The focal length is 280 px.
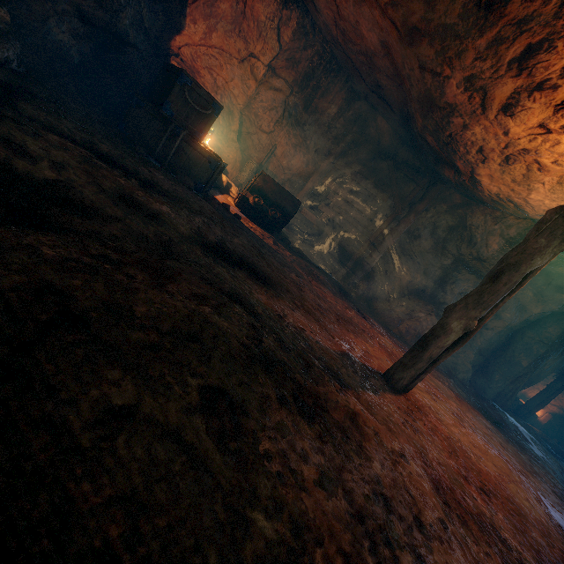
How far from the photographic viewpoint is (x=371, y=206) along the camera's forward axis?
11453 millimetres

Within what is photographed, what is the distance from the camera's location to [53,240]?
1.66m

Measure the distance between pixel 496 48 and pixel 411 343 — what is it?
289 inches

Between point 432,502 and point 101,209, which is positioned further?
point 101,209

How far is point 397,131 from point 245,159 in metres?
5.44

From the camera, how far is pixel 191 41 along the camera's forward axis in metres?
8.03

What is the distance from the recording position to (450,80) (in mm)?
4875

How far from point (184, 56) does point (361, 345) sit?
30.6 feet

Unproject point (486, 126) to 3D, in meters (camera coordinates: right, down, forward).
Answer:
(3.88, -2.95, 5.34)

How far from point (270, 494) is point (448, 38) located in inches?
242

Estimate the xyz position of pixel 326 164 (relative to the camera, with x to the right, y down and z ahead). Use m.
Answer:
(1.59, -4.20, 10.06)

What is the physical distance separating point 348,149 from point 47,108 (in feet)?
30.8

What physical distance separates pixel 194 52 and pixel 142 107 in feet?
13.5

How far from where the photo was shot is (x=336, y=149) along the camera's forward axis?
10.0 metres

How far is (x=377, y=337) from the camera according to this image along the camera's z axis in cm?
614

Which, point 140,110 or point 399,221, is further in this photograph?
point 399,221

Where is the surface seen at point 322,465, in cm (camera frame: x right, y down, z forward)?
(23, 105, 161)

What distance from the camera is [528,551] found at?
2.77 m

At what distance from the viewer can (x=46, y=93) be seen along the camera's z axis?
4.42m

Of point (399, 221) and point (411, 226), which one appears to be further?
point (411, 226)

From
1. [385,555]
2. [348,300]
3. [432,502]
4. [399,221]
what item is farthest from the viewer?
[399,221]

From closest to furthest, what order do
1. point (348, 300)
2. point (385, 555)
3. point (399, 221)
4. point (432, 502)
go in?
point (385, 555) → point (432, 502) → point (348, 300) → point (399, 221)

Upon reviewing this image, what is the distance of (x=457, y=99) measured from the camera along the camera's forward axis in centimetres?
515
